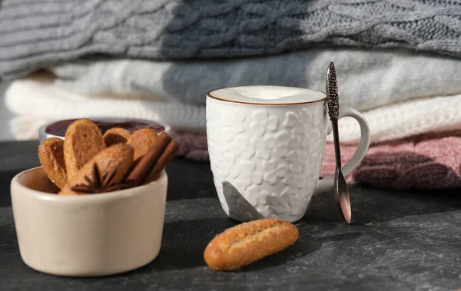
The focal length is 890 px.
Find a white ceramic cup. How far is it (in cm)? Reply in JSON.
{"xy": [272, 149], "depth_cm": 63.9}
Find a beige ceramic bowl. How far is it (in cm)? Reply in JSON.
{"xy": [86, 226], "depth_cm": 56.0}
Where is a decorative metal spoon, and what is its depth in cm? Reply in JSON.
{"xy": [333, 118], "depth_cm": 66.4}
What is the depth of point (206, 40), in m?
0.814
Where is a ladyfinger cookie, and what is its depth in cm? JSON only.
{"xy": [249, 243], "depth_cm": 58.5}
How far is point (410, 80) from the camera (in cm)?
74.5
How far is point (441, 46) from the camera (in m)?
0.721
